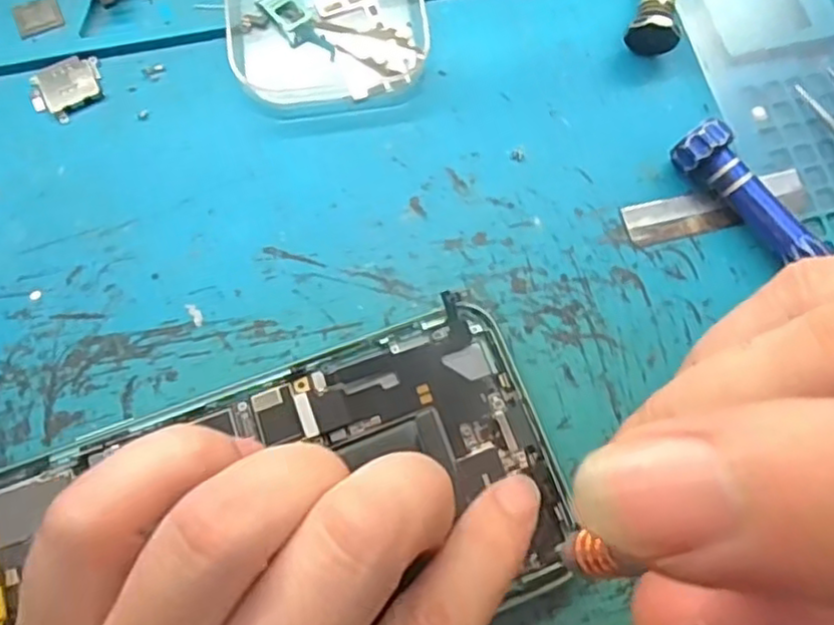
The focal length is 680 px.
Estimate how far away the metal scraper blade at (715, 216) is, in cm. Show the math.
Edge pixels: (625, 230), (805, 188)
True size ≈ 5.6 cm
Size in the image = √((805 − 625)² + (230 − 188)²) = 185 px
Distance from the camera = focal length × true size ÷ size in the image = 680 × 5.6 ÷ 185 = 20.6 cm
